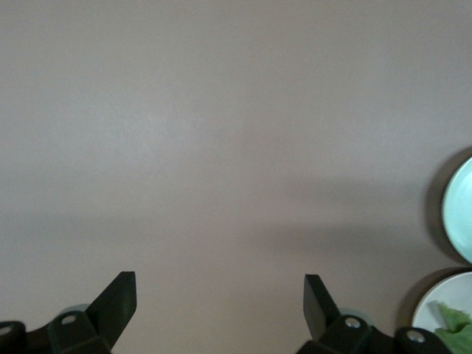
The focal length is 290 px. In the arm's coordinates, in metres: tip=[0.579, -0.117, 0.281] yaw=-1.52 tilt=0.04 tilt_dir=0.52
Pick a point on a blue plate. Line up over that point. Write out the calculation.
Blue plate: pixel (458, 195)
Going straight down, the gripper lands at: (235, 210)
Error right in the image: about 0.339 m
Error up in the image: about 0.021 m
Image right, in the arm's axes = (cos(yaw), sin(yaw)) = (cos(-1.52), sin(-1.52)) = (0.051, -0.999)
Image up, in the arm's axes = (-sin(yaw), cos(yaw)) = (0.999, 0.051)
Move = error right * image right + error up * image up = 0.339 * (0.051, -0.999) + 0.021 * (0.999, 0.051) = (0.038, -0.338) m
Goal = tip + move = (0.579, -0.117) + (0.038, -0.338) = (0.617, -0.455) m
Length of the move = sqrt(0.038^2 + (-0.338)^2) = 0.340 m
Lined up already (within 0.02 m)? 0.340 >= 0.02, so no
